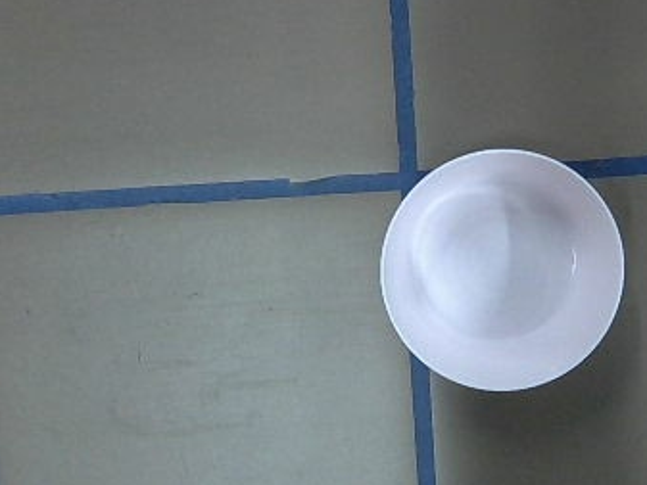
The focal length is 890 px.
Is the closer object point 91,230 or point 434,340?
point 434,340

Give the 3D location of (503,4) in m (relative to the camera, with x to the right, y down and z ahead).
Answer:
(0.095, -0.126, 0.461)

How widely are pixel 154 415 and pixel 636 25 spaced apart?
1.098 ft

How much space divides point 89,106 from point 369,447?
0.238 meters

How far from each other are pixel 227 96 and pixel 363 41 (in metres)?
0.078

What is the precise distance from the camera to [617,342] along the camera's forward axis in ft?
1.544

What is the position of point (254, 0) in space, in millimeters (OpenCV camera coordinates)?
(-36, -127, 476)

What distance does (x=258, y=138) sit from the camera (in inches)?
19.01

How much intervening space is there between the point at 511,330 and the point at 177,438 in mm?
193

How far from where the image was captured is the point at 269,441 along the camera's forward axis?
49.8cm

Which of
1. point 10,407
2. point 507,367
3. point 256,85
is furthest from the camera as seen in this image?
point 10,407

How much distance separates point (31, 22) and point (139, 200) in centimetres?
10.8

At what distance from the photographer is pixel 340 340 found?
19.23 inches

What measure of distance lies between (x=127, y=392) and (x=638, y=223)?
293 millimetres

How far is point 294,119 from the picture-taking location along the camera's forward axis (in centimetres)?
48.0

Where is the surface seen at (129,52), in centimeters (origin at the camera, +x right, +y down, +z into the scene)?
(-10.1, -10.1, 48.6)

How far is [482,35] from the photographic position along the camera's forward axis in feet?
1.521

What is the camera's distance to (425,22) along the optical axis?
0.466 meters

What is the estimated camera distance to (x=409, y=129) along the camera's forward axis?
1.552 ft

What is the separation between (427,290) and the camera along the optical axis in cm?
47.8

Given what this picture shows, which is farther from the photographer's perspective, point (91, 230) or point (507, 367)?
point (91, 230)

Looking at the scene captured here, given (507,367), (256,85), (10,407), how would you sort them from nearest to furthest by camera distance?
1. (507,367)
2. (256,85)
3. (10,407)

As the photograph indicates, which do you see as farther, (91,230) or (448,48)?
(91,230)
